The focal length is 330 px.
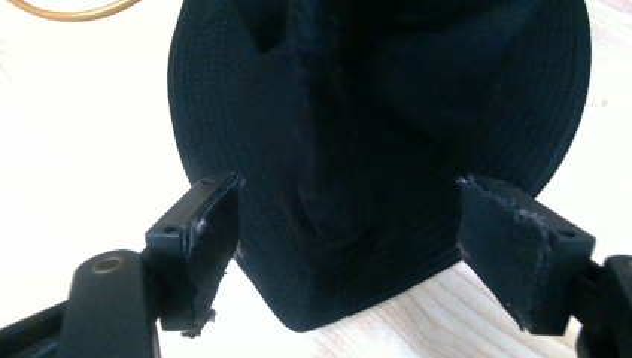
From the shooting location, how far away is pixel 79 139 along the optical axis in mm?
214

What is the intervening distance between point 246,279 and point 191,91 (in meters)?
0.120

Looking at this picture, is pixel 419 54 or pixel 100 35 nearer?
pixel 419 54

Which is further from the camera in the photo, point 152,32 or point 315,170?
point 152,32

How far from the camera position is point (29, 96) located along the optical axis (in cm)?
22.3

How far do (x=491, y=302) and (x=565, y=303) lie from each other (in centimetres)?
12.7

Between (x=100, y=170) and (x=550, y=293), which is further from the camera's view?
(x=100, y=170)

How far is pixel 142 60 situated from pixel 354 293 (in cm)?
20.5

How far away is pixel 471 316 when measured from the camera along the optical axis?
0.180 meters

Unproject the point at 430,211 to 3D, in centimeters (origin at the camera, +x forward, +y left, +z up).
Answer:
(17.5, -6.2, -1.8)

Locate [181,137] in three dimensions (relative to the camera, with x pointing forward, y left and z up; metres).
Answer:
(0.199, 0.083, 0.025)

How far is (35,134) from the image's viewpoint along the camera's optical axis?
0.715 ft

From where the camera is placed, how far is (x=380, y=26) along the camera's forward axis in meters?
0.185

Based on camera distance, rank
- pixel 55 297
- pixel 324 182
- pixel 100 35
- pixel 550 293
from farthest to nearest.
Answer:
pixel 100 35 → pixel 55 297 → pixel 324 182 → pixel 550 293

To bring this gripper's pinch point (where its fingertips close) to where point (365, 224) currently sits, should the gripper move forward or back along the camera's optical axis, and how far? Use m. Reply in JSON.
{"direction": "forward", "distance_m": 0.064}

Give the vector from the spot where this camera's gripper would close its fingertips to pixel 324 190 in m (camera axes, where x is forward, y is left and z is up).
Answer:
(0.062, 0.004, 0.000)

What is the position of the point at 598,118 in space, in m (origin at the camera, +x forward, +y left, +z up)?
(0.189, -0.166, 0.035)

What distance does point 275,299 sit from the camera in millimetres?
180

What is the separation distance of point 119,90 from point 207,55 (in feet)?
0.224

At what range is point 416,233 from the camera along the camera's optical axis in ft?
0.577

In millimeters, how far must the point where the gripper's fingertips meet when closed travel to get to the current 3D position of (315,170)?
65

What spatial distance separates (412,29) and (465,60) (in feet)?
0.115

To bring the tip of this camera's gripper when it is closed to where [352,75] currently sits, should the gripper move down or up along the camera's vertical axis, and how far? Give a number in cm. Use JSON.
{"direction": "up", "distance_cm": 6.5}

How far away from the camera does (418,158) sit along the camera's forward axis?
0.179m

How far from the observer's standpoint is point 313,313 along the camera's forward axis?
17.7cm

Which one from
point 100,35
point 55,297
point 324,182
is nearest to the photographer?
point 324,182

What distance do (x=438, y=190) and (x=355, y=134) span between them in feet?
0.179
